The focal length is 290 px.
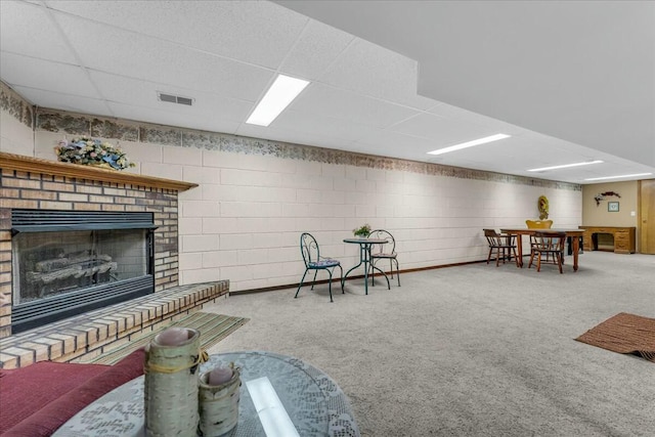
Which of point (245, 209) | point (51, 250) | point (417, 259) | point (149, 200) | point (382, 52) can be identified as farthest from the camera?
point (417, 259)

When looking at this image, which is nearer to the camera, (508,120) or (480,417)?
(508,120)

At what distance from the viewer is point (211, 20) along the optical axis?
168 centimetres

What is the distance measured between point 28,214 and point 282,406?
2.53 m

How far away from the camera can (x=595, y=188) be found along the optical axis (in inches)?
354

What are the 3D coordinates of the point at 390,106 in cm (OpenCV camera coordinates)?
(64, -114, 294)

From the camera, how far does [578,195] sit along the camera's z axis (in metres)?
9.12

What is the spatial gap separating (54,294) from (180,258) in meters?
1.29

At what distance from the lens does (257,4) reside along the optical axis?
1.54 metres

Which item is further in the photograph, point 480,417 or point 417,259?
point 417,259

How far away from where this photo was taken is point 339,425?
760 mm

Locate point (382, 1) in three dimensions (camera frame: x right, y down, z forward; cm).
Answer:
(7, -28, 38)

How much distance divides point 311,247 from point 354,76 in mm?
2736

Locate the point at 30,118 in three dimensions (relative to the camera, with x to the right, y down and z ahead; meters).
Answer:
(-2.96, -1.00, 2.87)

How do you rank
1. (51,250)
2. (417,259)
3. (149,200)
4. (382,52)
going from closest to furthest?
(382,52), (51,250), (149,200), (417,259)

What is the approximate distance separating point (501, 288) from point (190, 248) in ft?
14.5

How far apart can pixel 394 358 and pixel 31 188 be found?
9.89 feet

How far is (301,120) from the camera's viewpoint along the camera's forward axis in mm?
3361

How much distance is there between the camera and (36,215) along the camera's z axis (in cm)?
220

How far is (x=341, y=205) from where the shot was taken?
4.78 m

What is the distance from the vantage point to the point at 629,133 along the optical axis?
817 millimetres

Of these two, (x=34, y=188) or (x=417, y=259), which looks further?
(x=417, y=259)

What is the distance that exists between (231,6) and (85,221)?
2.25 metres
